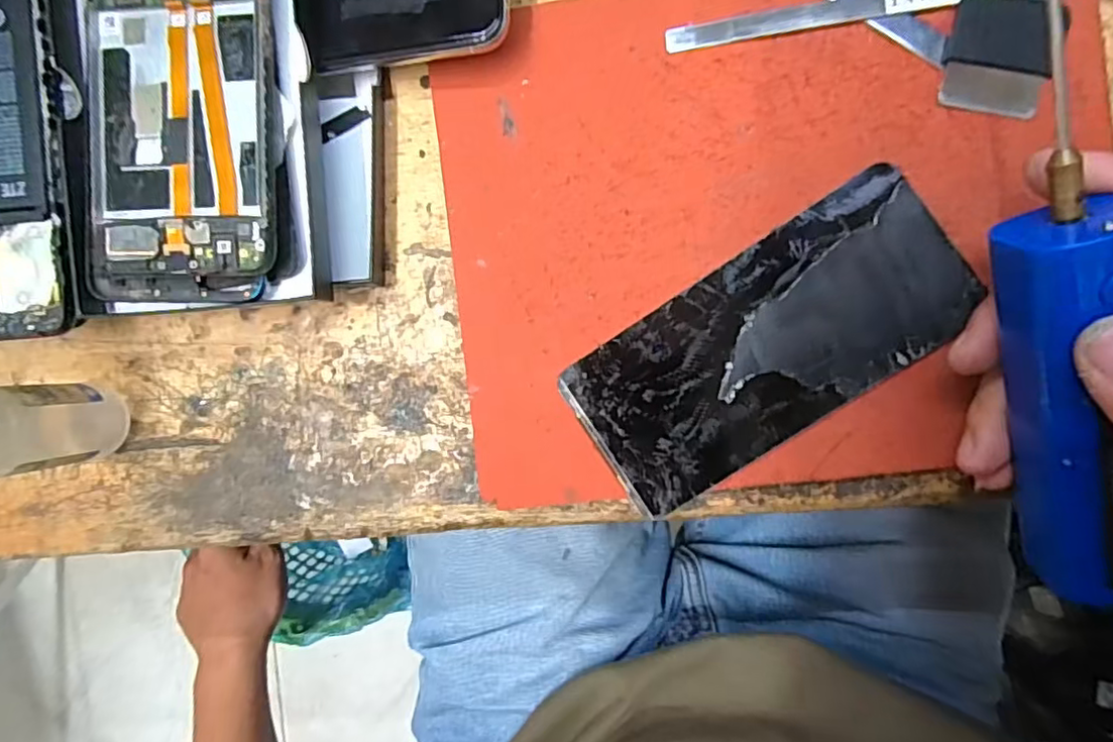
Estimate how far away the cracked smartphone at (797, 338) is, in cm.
24.3
